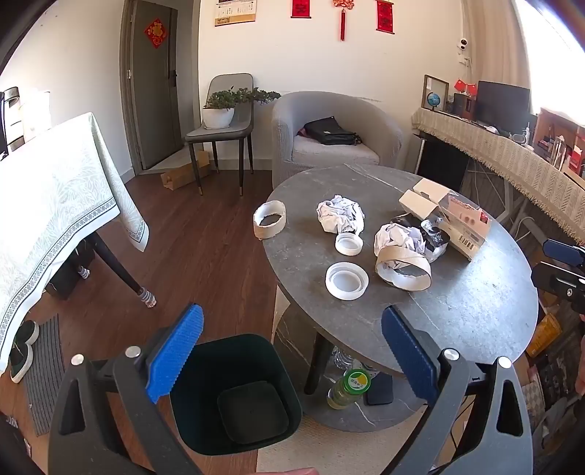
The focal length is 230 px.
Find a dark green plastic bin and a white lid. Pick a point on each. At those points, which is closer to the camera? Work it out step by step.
Dark green plastic bin: at (234, 401), depth ≈ 50.4 cm
White lid: at (346, 279), depth ≈ 21.0 cm
Compare the depths: 21.0 < 50.4
Closer to the camera: white lid
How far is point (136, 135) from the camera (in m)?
1.69
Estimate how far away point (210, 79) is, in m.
1.32
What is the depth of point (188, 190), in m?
1.52
